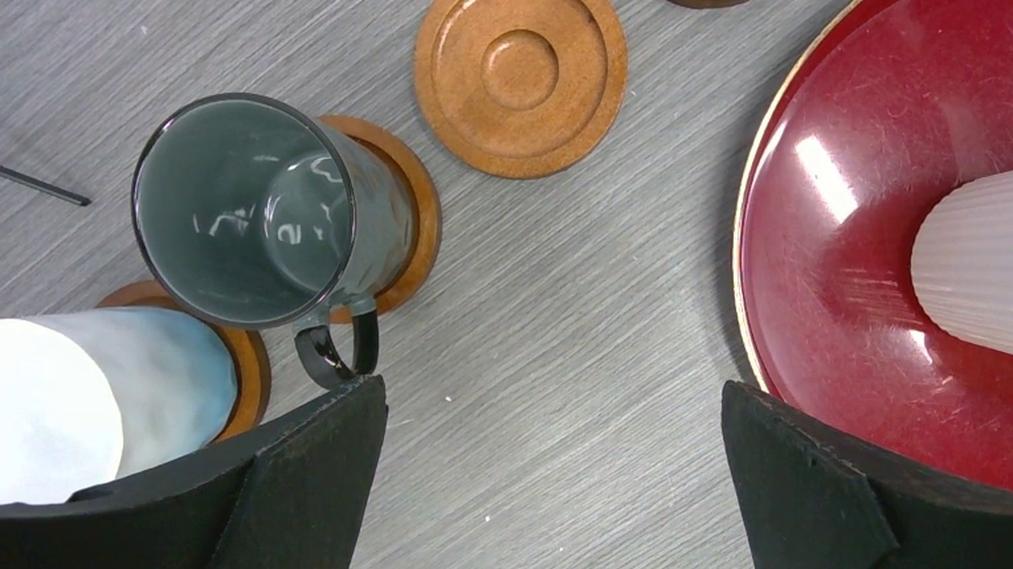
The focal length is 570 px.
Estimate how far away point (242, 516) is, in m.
0.083
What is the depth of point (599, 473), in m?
0.321
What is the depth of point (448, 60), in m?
0.292
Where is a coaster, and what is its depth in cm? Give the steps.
Position in the image: (521, 60)
Endpoints: (416, 89), (623, 89)
Apparent size = 623 − 416 = 207 px
True size ≈ 10.6 cm
Distance from the camera = focal length × true size / apparent size = 570 × 10.6 / 207 = 29.2 cm
